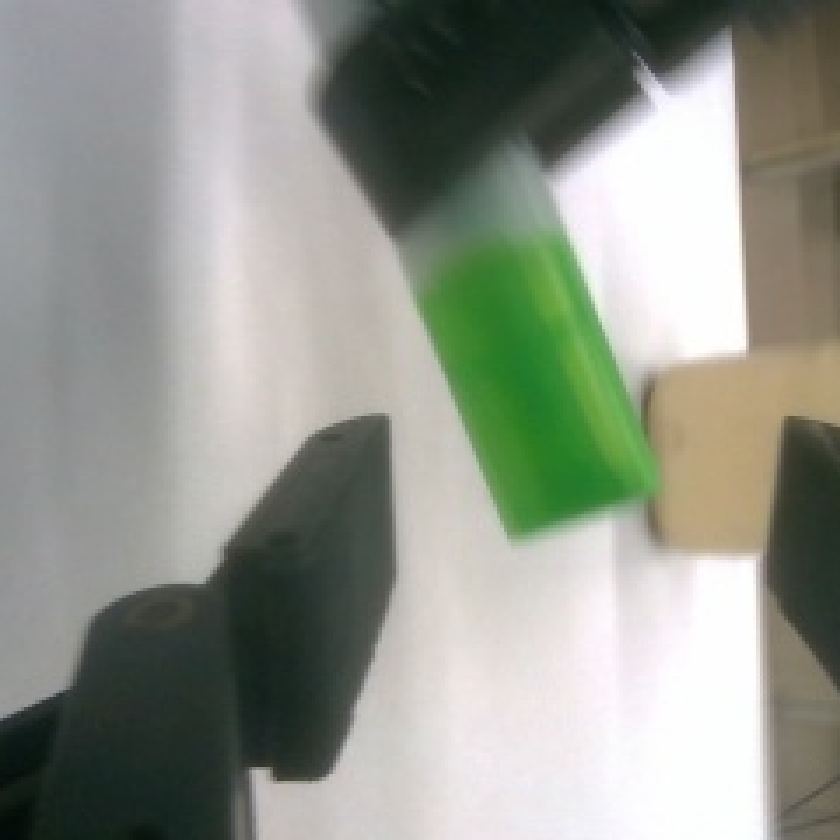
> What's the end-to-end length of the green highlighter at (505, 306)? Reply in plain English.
Estimated 4.8cm.
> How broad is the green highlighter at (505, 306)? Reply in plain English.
Around 2.3cm across.
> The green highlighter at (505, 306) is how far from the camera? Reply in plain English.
Close to 10.3cm.
